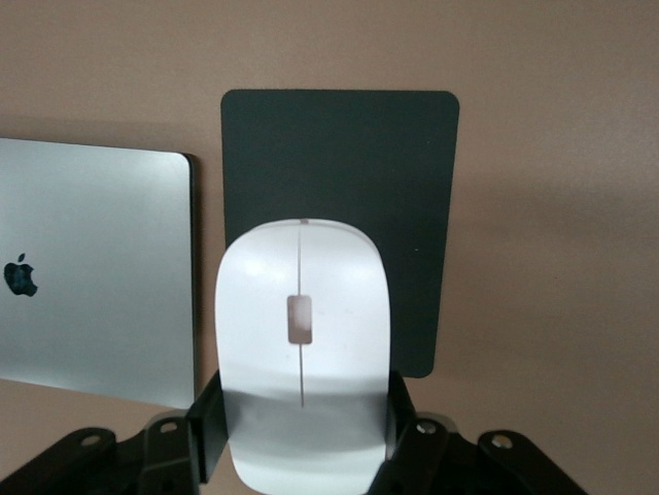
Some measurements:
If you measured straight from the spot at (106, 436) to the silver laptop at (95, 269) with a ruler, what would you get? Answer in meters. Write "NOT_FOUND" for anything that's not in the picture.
Approx. 0.245 meters.
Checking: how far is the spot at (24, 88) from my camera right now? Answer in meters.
Approx. 0.297 meters.
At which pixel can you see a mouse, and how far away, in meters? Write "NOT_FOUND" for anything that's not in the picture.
(301, 356), 0.131 meters
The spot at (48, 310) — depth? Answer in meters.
Approx. 0.330 meters.
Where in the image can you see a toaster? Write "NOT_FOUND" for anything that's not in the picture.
NOT_FOUND
